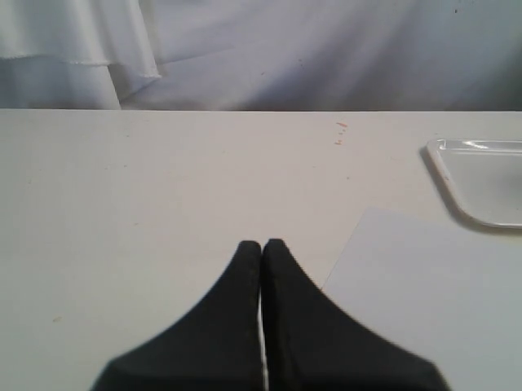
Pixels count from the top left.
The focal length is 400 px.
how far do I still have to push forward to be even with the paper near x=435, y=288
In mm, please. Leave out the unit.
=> 193
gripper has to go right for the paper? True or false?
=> True.
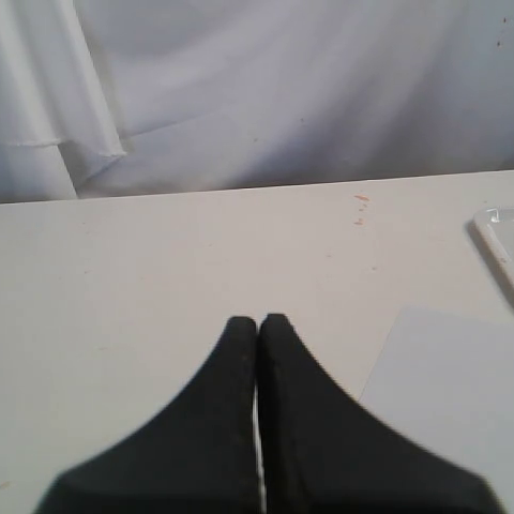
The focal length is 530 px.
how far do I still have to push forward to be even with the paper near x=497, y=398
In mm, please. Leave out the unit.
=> 194
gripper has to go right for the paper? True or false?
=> True.
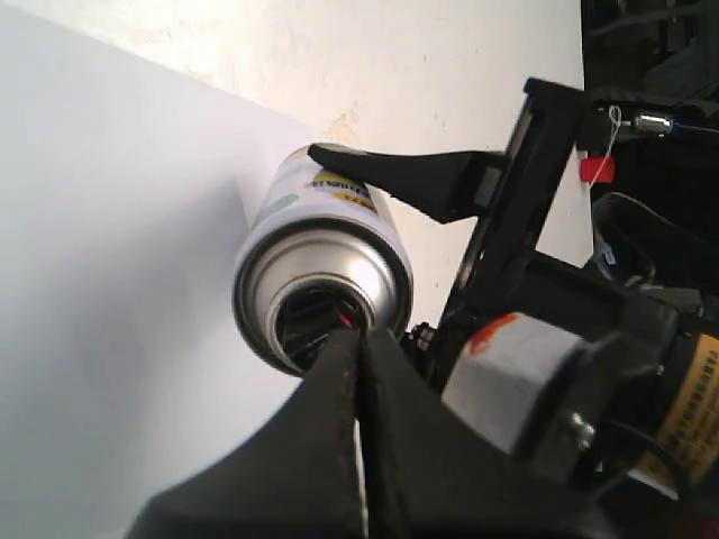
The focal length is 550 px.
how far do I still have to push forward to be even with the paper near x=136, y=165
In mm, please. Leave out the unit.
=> 145
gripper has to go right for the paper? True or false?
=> False.
